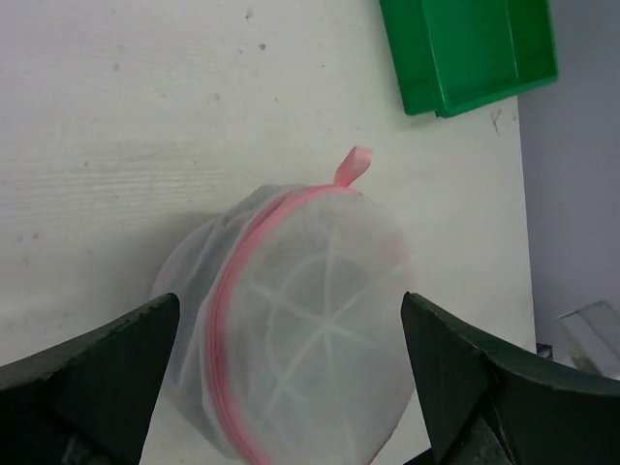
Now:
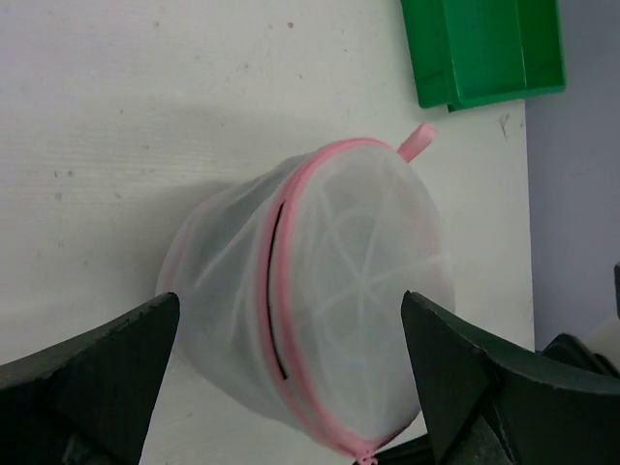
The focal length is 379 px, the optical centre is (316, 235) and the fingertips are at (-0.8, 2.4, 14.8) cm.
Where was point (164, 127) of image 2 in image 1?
[133, 174]
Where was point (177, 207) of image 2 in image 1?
[153, 254]
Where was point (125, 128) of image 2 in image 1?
[91, 180]
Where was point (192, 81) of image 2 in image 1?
[160, 122]
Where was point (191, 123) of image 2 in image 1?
[161, 165]
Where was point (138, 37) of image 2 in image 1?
[98, 82]
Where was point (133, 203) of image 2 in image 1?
[105, 256]
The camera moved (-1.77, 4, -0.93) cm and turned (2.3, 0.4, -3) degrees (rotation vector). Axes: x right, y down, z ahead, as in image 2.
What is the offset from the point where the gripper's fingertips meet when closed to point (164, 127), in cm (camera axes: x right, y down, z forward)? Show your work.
In image 1: (133, 174)
Lens distortion: small
Without the rotation = (133, 174) rotated by (-2.3, -0.4, 3) degrees = (134, 180)
Disparity in y = 180 − 127 = 53 px
Pixels from centre = 180 − 235 = -55 px
Depth = (focal length × move down − pixels from centre × move ahead) / disparity = (379 × 4 − (-55) × (-0.93)) / 53 = (1516 − 51.15) / 53 = 1464.85 / 53 = 27.6 cm
Right of the camera = (x − centre x) × depth / focal length = (164 − 316) × 27.6 / 379 = -11.1 cm
Down from the camera = (y − centre y) × depth / focal length = (127 − 235) × 27.6 / 379 = -7.9 cm
Offset = (right, down, depth) − fingertips = (-11.1, -7.9, 27.6) − (-0.8, 2.4, 14.8) = (-10.3, -10.3, 12.8) cm
Between the fingers? no
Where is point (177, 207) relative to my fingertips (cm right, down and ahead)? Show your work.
In image 1: (153, 254)
Lens distortion: small
Without the rotation = (153, 254) rotated by (-2.3, -0.4, 3) degrees = (148, 261)
Disparity in y = 261 − 207 = 54 px
Pixels from centre = 261 − 235 = 26 px
Depth = (focal length × move down − pixels from centre × move ahead) / disparity = (379 × 4 − 26 × (-0.93)) / 54 = (1516 − (-24.18)) / 54 = 1540.18 / 54 = 28.5 cm
Right of the camera = (x − centre x) × depth / focal length = (177 − 316) × 28.5 / 379 = -10.5 cm
Down from the camera = (y − centre y) × depth / focal length = (207 − 235) × 28.5 / 379 = -2.1 cm
Offset = (right, down, depth) − fingertips = (-10.5, -2.1, 28.5) − (-0.8, 2.4, 14.8) = (-9.7, -4.5, 13.7) cm
Between the fingers? no
